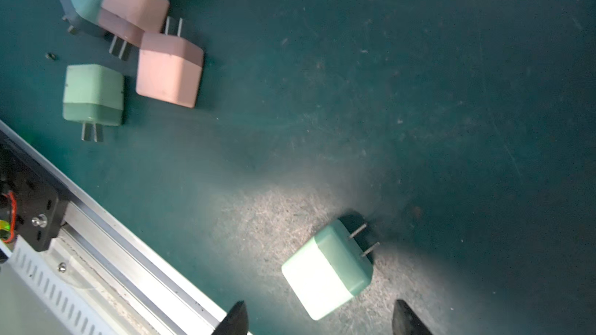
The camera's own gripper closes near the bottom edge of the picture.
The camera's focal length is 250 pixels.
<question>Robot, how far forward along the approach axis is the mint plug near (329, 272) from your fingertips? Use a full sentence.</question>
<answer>Looking down the gripper's axis, the fingertips are behind the mint plug near (329, 272) by 5.1 centimeters.</answer>
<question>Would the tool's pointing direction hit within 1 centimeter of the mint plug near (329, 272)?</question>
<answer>no</answer>
